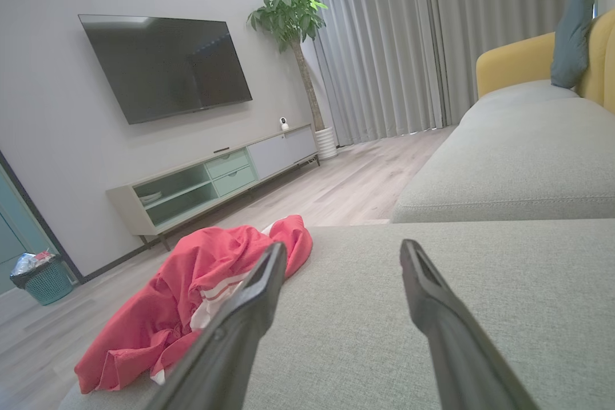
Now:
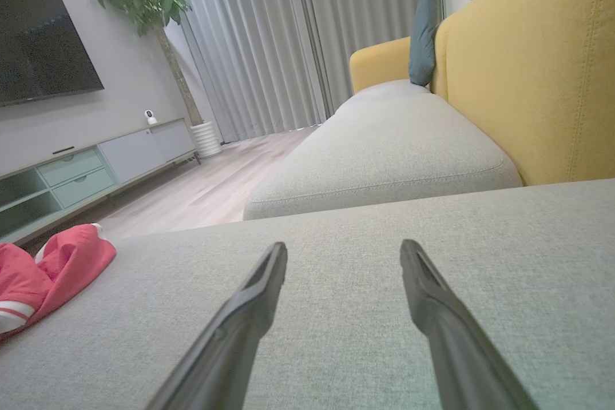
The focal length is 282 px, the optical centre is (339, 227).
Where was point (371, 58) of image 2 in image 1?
[501, 59]
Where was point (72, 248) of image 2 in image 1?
[299, 232]
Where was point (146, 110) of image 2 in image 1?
[281, 117]
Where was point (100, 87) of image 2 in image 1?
[249, 98]
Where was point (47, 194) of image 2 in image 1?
[209, 185]
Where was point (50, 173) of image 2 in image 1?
[213, 168]
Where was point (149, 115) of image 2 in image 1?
[283, 122]
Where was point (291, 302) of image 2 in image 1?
[515, 298]
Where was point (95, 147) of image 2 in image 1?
[245, 149]
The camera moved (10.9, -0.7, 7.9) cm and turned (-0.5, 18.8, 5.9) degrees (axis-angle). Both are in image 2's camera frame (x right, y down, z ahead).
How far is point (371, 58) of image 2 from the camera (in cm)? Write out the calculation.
Match in image 1: (501, 59)
Lens distortion: small
Corrected for the turn = (501, 59) rotated by (0.5, -18.8, -5.9) degrees = (379, 64)
Shift in x = 379 - 371 = 8 px, too small to triangulate
Depth by eye ≈ 245.7 cm
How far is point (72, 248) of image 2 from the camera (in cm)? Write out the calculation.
Match in image 1: (299, 232)
Lens distortion: too large to triangulate
Depth by eye ≈ 31.7 cm
